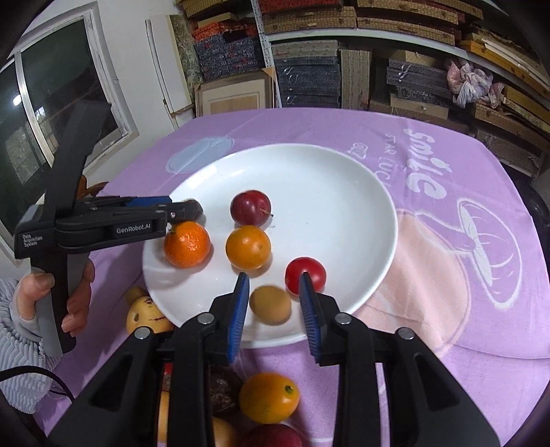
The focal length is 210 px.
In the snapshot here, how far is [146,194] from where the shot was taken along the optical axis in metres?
0.34

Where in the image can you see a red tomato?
[315, 270]

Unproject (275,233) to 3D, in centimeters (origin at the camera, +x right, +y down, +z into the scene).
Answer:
(0.2, 0.7, 21.4)

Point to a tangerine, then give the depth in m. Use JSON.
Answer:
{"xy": [187, 244], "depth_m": 0.177}

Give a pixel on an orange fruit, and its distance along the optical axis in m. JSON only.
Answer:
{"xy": [248, 247], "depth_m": 0.167}

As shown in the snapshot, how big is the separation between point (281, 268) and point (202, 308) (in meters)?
0.08

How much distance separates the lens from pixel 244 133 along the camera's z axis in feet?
1.45

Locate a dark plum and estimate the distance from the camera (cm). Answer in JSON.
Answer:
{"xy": [250, 207], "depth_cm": 19.8}

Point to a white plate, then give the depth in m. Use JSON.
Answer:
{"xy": [327, 179], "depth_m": 0.249}

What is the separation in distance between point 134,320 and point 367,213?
0.24 m

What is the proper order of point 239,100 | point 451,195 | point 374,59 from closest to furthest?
point 451,195 < point 374,59 < point 239,100

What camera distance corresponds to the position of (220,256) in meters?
0.21

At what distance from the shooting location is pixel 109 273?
22.4cm

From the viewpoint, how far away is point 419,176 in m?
0.25

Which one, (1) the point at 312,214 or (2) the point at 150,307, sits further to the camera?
(1) the point at 312,214

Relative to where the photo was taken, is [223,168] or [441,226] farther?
[223,168]

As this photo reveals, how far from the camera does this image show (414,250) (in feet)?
0.57

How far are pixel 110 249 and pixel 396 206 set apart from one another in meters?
0.41

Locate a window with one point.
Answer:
(52,113)

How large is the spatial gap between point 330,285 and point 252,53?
147.3 centimetres

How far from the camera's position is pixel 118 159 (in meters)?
1.01

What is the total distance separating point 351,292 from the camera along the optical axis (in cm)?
13.7

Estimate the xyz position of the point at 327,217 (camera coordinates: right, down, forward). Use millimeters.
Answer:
(57, -10, 217)
